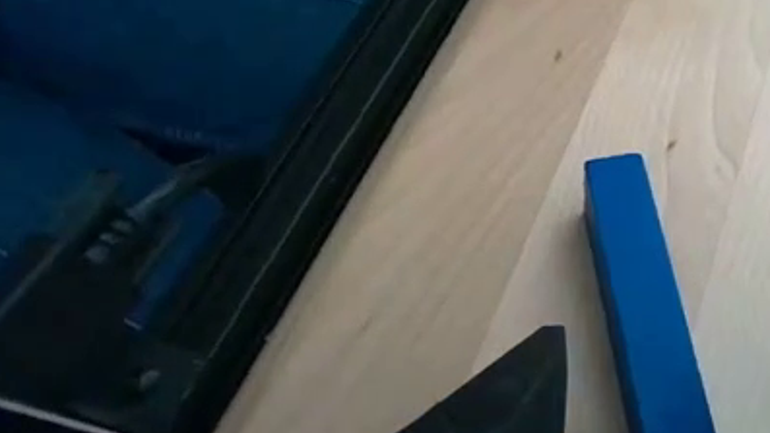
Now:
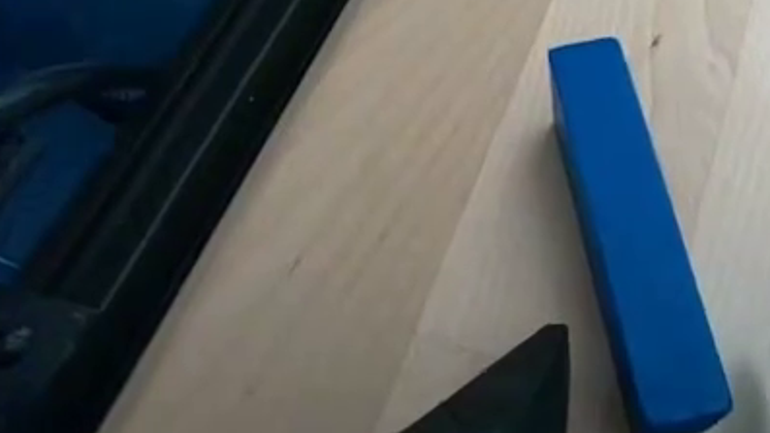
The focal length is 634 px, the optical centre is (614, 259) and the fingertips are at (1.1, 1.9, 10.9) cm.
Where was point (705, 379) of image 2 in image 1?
out of view
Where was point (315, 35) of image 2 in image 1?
[383, 123]
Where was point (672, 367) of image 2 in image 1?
[673, 423]
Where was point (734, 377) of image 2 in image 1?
out of view
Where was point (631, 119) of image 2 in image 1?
[649, 221]
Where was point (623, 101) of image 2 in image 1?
[643, 206]
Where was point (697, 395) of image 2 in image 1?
out of view
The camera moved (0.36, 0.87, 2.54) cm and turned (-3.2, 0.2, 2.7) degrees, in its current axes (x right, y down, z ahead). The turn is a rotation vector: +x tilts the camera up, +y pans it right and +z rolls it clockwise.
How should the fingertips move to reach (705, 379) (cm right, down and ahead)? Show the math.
Same point in image 1: out of view, so can't triangulate
Estimated depth ≈ 9.5 cm
Right of the camera = (x - centre x) · depth / focal length = (705 - 614) · 9.5 / 634 = 1.4 cm
Down from the camera = (y - centre y) · depth / focal length = (379 - 259) · 9.5 / 634 = 1.8 cm
Offset = (right, down, depth) - fingertips = (1.4, 1.8, 9.5) - (1.1, 1.9, 10.9) = (0.3, -0.1, -1.4) cm
Would closing now pinch that exact spot? yes
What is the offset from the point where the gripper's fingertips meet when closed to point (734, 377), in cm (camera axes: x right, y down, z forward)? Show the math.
Same point in image 1: out of view, so can't triangulate
Estimated depth ≈ 11.7 cm
Right of the camera = (x - centre x) · depth / focal length = (734 - 614) · 11.7 / 634 = 2.2 cm
Down from the camera = (y - centre y) · depth / focal length = (377 - 259) · 11.7 / 634 = 2.2 cm
Offset = (right, down, depth) - fingertips = (2.2, 2.2, 11.7) - (1.1, 1.9, 10.9) = (1.1, 0.3, 0.8) cm
Would closing now pinch that exact spot? maybe
